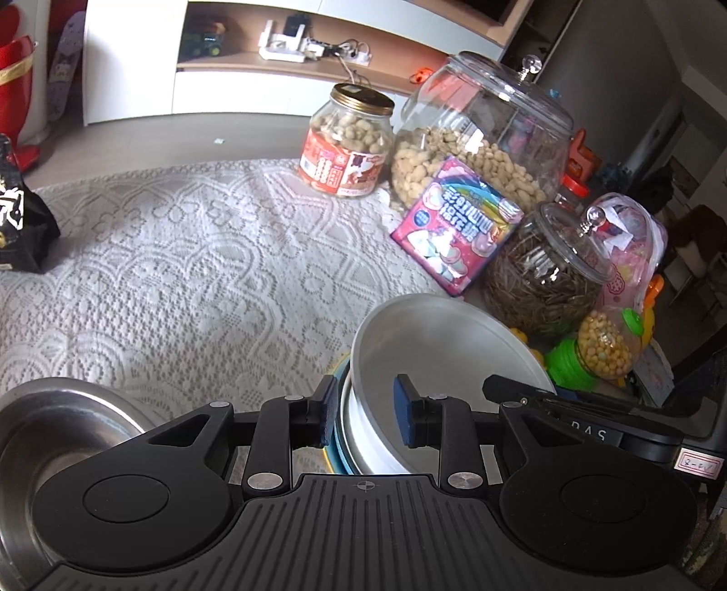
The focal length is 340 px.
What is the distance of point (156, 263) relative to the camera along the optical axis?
0.982 feet

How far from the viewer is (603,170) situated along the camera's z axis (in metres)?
3.44

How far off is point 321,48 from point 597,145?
11.139ft

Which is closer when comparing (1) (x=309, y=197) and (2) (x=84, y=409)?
(2) (x=84, y=409)

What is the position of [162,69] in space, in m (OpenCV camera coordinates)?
(-0.869, -0.992, 1.016)

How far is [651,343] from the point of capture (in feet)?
1.81

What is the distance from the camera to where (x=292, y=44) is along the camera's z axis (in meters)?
1.42

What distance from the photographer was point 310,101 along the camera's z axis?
4.907 ft

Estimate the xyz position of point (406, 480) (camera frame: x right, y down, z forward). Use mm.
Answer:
(8, 36, 61)

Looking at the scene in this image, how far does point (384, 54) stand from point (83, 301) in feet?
6.95

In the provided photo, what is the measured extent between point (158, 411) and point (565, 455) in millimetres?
266

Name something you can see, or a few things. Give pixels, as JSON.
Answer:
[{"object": "steel bowl", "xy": [51, 422]}, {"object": "lace-covered tabletop", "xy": [190, 273]}]

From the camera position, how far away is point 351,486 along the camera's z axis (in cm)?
6.0

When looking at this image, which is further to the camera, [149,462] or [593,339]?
[593,339]

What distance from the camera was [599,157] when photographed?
3208 millimetres

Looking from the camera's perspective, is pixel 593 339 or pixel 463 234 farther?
pixel 463 234

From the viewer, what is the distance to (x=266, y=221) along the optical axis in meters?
0.39

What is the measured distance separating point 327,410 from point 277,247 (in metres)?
0.29
